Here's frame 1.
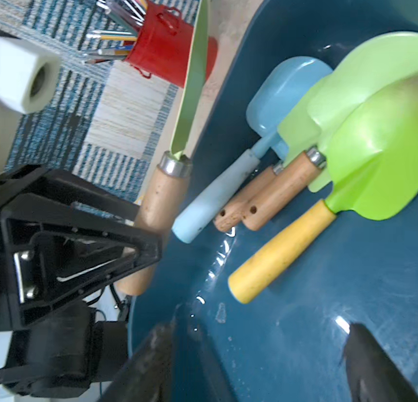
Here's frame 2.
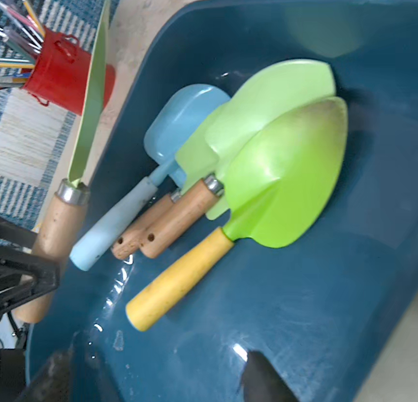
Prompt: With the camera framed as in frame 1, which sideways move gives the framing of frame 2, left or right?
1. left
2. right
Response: 2.

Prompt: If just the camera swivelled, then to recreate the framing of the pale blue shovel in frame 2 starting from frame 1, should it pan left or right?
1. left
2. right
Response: 2.

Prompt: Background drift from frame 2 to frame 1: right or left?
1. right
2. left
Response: 1.

